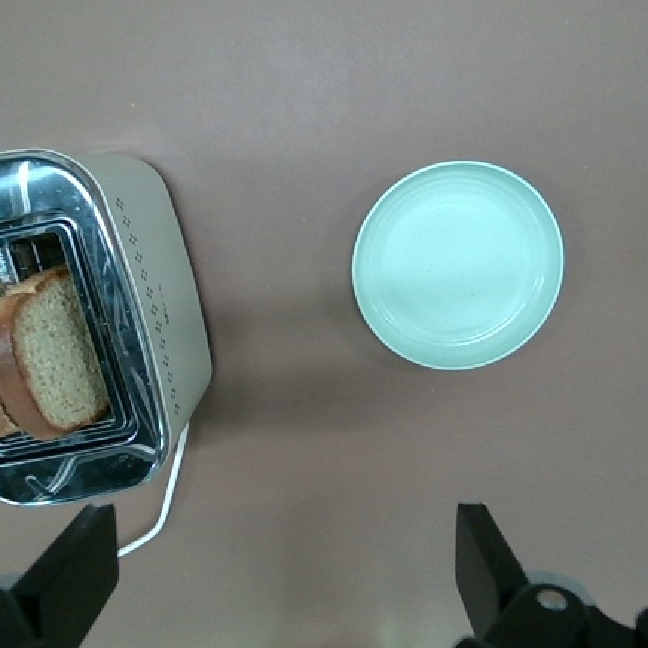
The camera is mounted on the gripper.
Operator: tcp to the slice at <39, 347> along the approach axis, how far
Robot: ~204 millimetres
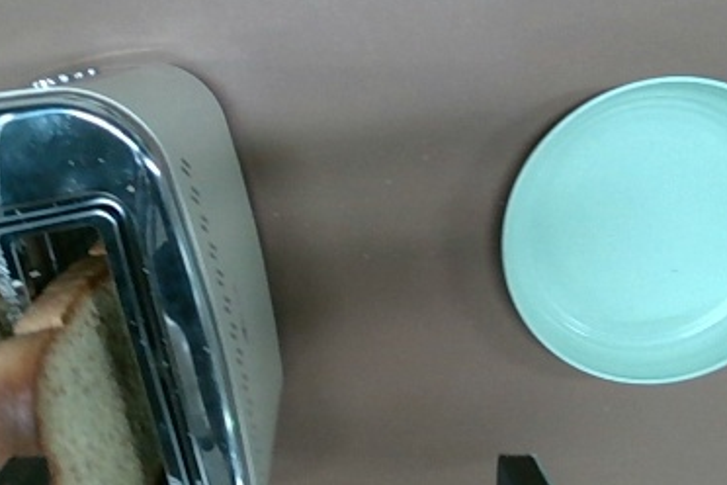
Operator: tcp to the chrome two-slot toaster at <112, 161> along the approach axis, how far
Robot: ~136 millimetres
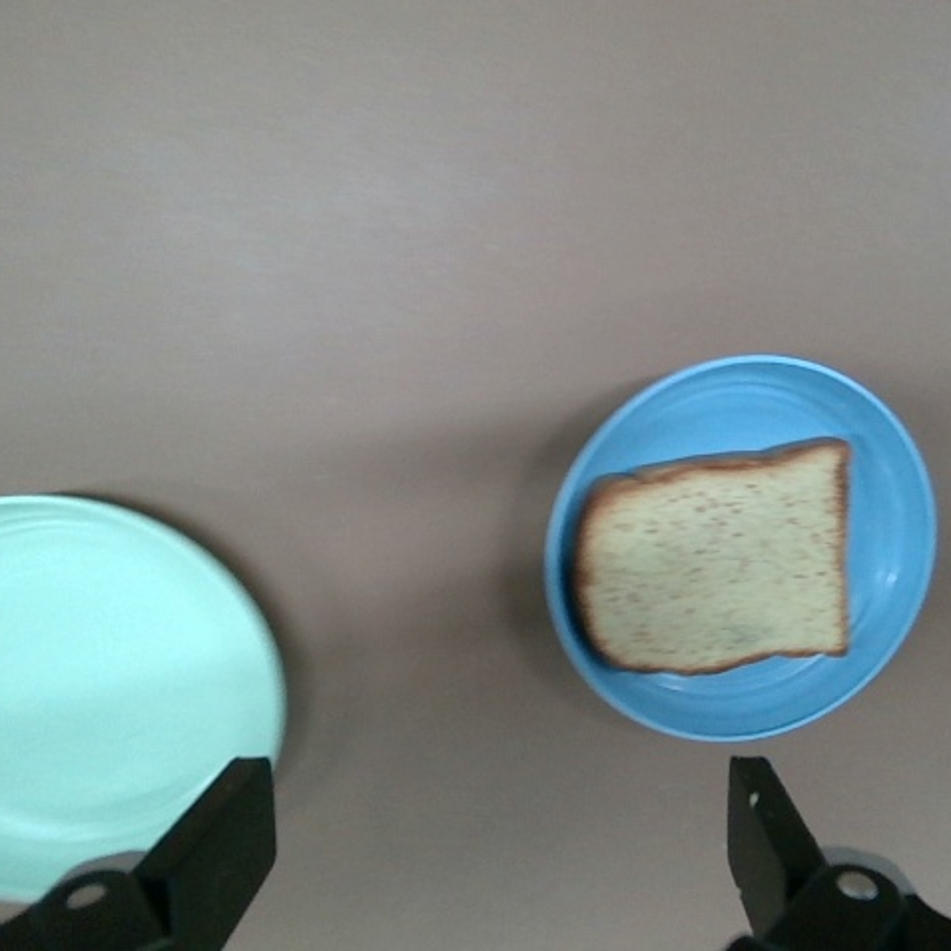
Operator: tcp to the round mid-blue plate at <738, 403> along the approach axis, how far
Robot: ~228 millimetres
